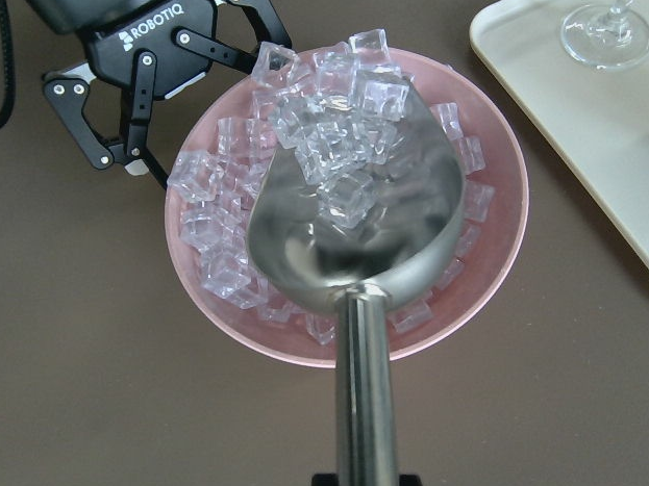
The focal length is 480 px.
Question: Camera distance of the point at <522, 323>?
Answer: 31.5 cm

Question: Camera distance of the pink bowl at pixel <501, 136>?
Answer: 27.1 cm

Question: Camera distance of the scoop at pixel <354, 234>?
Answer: 15.6 cm

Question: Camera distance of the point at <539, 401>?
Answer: 29.6 cm

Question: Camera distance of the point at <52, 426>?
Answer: 32.7 cm

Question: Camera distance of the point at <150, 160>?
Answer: 32.1 cm

